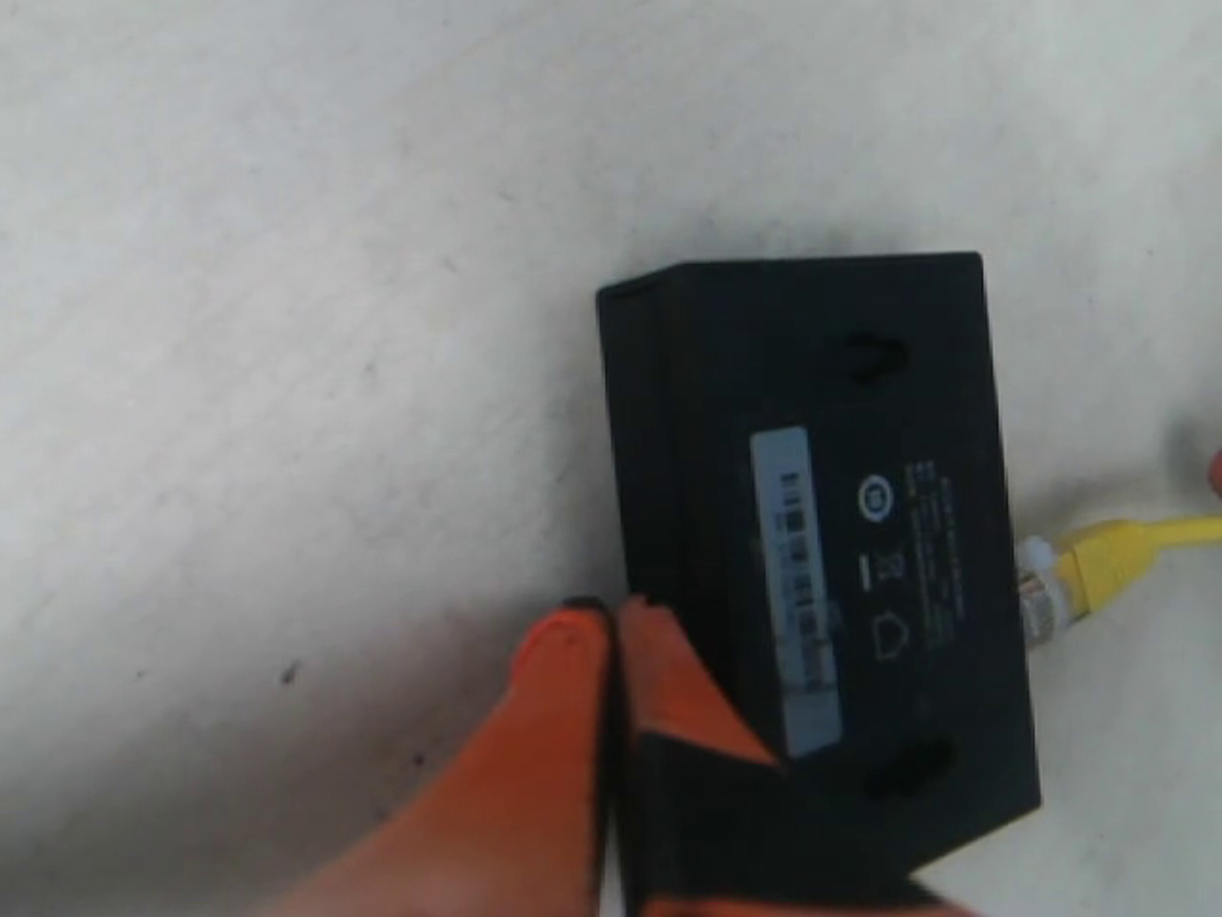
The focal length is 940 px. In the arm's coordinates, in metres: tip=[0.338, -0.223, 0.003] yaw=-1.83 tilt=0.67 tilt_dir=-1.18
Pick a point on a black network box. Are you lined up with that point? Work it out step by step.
Black network box: pixel (823, 553)
Where the gripper would land if lowered straight down: (570, 648)
Offset right in the image ≈ 0.022 m
Offset up in the image ≈ 0.014 m
Image right, in the arm's axes = (cos(yaw), sin(yaw)) = (cos(-1.83), sin(-1.83)) = (-0.256, -0.967)
Image up, in the arm's axes = (-sin(yaw), cos(yaw)) = (0.967, -0.256)
Move = offset right × image right + offset up × image up = 0.022 × (-0.256, -0.967) + 0.014 × (0.967, -0.256) = (0.008, -0.025) m
New position = tip + move = (0.338, -0.223) + (0.008, -0.025) = (0.346, -0.248) m
Distance to move = √(0.008² + (-0.025)²) = 0.026 m
Lined up (within 0.02 m)? 0.026 ≥ 0.02, so no
